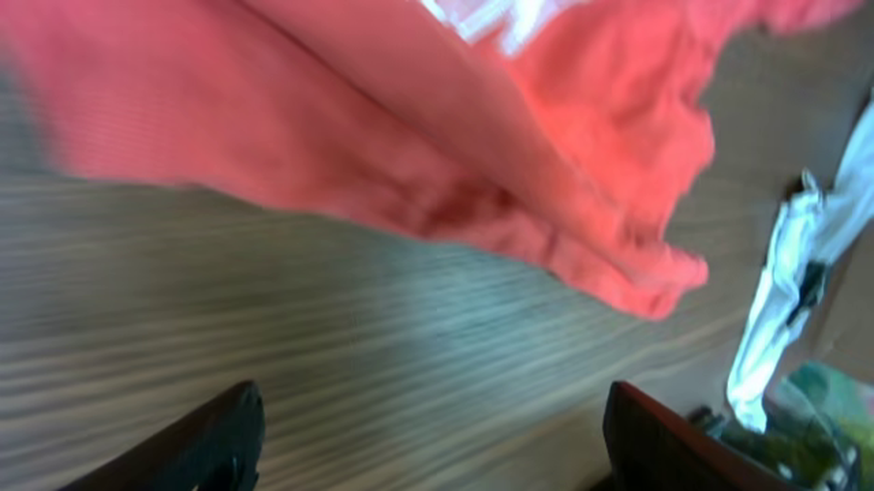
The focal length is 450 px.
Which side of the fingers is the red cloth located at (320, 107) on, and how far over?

36 millimetres left.

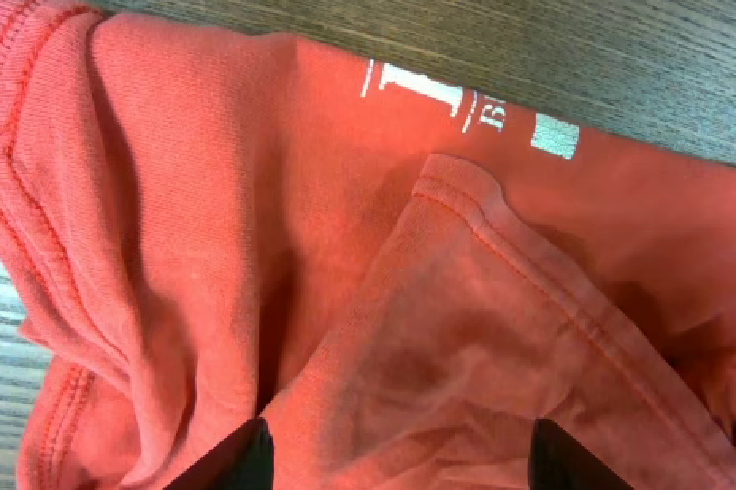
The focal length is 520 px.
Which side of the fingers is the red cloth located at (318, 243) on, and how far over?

25 millimetres left.

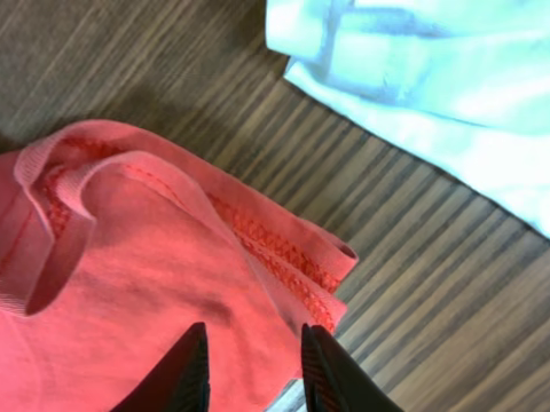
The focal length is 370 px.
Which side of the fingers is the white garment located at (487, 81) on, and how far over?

62 millimetres right.

